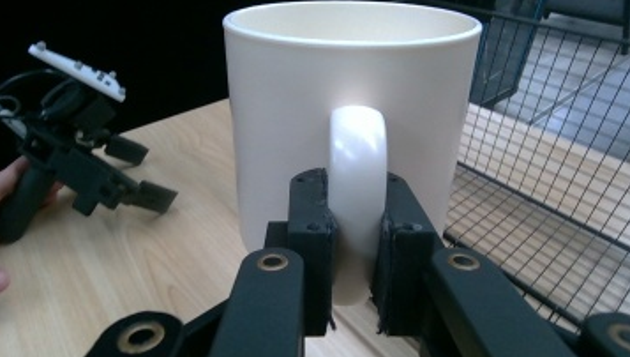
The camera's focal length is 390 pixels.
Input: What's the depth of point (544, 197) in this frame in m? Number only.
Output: 0.387
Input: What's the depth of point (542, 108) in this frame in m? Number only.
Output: 1.857
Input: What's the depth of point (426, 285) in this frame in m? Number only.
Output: 0.073
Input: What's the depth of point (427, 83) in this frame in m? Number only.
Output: 0.088
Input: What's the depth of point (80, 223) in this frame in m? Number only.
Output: 0.358
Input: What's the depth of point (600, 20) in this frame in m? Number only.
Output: 2.584
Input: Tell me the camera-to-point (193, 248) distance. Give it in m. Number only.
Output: 0.333
